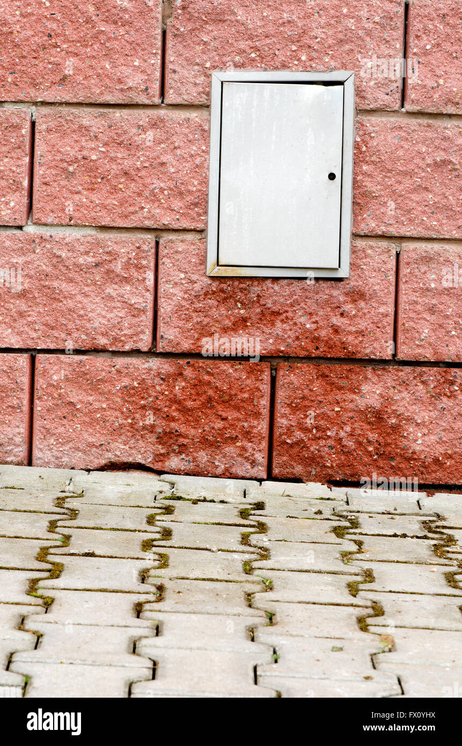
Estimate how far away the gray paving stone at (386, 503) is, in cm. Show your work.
Edge pixels: (347, 492), (425, 497)
Real size ~ 36.3 cm
Apparent size = sqrt((425 - 347)**2 + (497 - 492)**2) = 78 px
Focal length ~ 760 px
Distance from the camera = focal length * real size / apparent size = 760 * 36.3 / 78 = 353.7 cm
